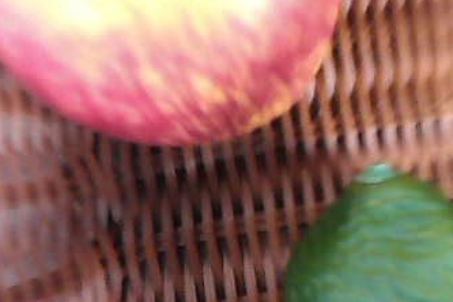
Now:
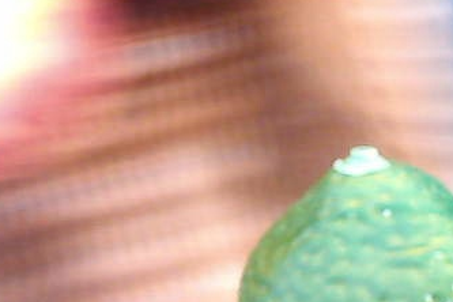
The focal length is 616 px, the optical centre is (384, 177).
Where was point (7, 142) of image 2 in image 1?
[244, 106]
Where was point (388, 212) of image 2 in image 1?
moved
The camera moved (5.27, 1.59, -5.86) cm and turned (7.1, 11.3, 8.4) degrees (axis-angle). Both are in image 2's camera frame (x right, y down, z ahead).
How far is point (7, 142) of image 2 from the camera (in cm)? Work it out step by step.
Match in image 1: (244, 106)
Lens distortion: small
Without the rotation = (244, 106) rotated by (-7.1, -11.3, -8.4) degrees = (106, 212)
Disparity in x = 106 - 7 = 99 px
Pixels from centre = 106 - 384 = -278 px
Depth = (focal length * move right - pixels from centre * move ahead) / disparity = (616 * 5.27 - (-278) * (-5.86)) / 99 = (3246.32 - 1629.08) / 99 = 1617.24 / 99 = 16.3 cm
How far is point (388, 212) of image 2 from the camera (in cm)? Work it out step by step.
Match in image 1: it moved, so can't triangulate
Depth: about 9.9 cm
